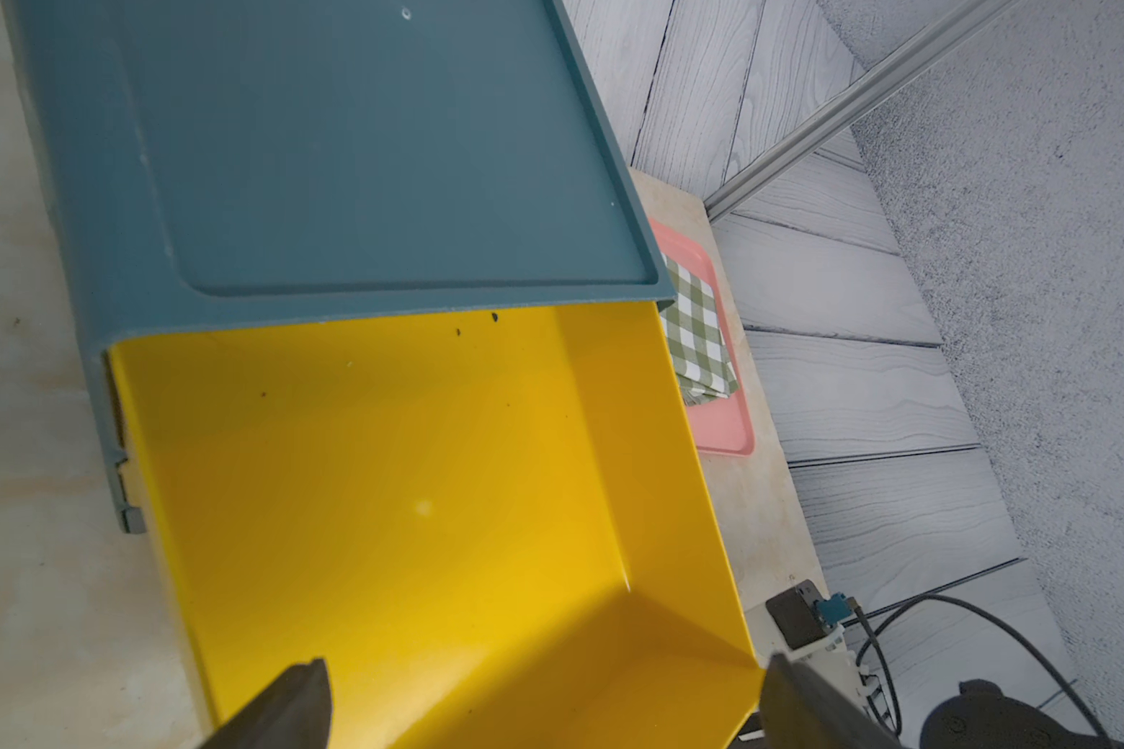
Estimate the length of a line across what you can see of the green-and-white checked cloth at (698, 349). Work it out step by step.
Real span ≈ 17.6 cm
Endpoints: (675, 261), (712, 399)
Span in pixels = √((712 - 675)² + (399 - 261)²) = 143 px
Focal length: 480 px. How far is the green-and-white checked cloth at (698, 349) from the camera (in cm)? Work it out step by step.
Depth = focal length × real span / span in pixels = 480 × 17.6 / 143 = 59.1 cm
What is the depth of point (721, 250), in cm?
83.9
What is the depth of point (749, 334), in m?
0.802
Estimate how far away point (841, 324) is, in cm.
70.4
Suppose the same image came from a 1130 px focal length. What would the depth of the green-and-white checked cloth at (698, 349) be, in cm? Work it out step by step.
Depth = focal length × real span / span in pixels = 1130 × 17.6 / 143 = 139.1 cm
